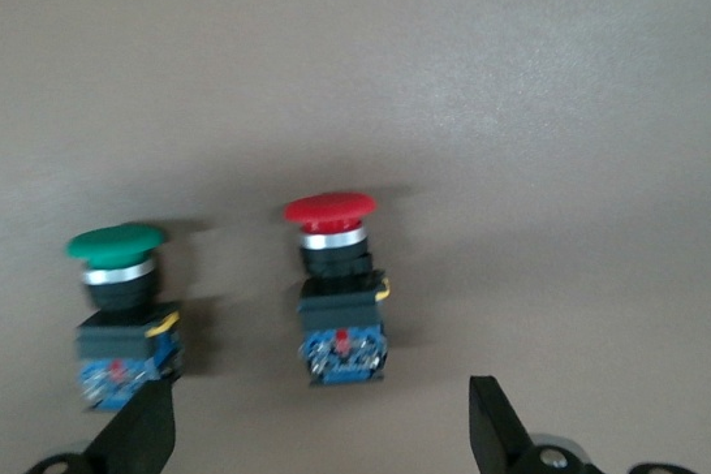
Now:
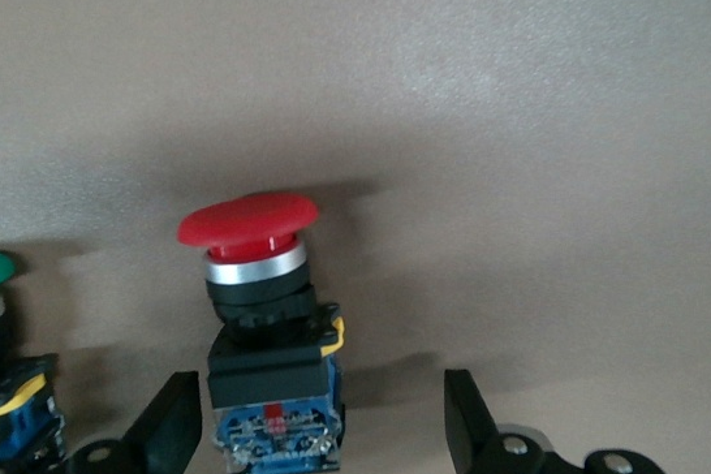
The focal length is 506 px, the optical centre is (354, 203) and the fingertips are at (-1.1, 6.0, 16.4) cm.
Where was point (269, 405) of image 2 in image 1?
[339, 331]
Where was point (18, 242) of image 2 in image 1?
[162, 220]
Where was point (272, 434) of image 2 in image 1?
[340, 351]
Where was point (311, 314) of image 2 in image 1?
[369, 273]
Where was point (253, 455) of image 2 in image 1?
[325, 367]
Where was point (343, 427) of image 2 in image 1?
[387, 348]
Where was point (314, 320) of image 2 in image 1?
[370, 278]
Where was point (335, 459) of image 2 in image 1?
[381, 371]
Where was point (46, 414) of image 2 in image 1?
[172, 343]
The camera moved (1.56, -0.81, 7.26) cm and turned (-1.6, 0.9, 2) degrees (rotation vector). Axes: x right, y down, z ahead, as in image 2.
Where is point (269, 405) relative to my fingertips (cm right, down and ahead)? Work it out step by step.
In image 1: (339, 331)
Lens distortion: small
With the camera's turn undone = (339, 331) rotated by (1.6, -0.9, -2) degrees = (335, 317)
Shift in y = 317 − 405 = -88 px
Pixels from centre = 317 − 203 = 114 px
Depth = (focal length × move down − pixels from centre × move ahead) ÷ shift = (506 × (-0.81) − 114 × 7.26) ÷ (-88) = (-409.86 − 827.64) ÷ (-88) = -1237.5 ÷ (-88) = 14.1 cm
Right of the camera = (x − centre x) × depth ÷ focal length = (269 − 354) × 14.1 ÷ 506 = -2.4 cm
Down from the camera = (y − centre y) × depth ÷ focal length = (405 − 203) × 14.1 ÷ 506 = 5.6 cm
From the fingertips = (right, down, depth) − fingertips = (-2.4, 5.6, 14.1) − (-1.1, 6.0, 16.4) = (-1.3, -0.4, -2.3) cm
Between the fingers? yes
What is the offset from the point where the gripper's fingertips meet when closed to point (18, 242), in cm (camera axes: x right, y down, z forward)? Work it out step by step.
In image 1: (162, 220)
Lens distortion: small
With the camera's turn undone = (162, 220) rotated by (1.6, -0.9, -2) degrees = (153, 213)
Shift in x = 153 − 18 = 135 px
Pixels from centre = 153 − 354 = -201 px
Depth = (focal length × move right − pixels from centre × move ahead) ÷ shift = (506 × 1.56 − (-201) × 7.26) ÷ 135 = (789.36 − (-1459.26)) ÷ 135 = 2248.62 ÷ 135 = 16.7 cm
Right of the camera = (x − centre x) × depth ÷ focal length = (18 − 354) × 16.7 ÷ 506 = -11.1 cm
Down from the camera = (y − centre y) × depth ÷ focal length = (242 − 203) × 16.7 ÷ 506 = 1.3 cm
From the fingertips = (right, down, depth) − fingertips = (-11.1, 1.3, 16.7) − (-1.1, 6.0, 16.4) = (-10.0, -4.7, 0.3) cm
Between the fingers? no
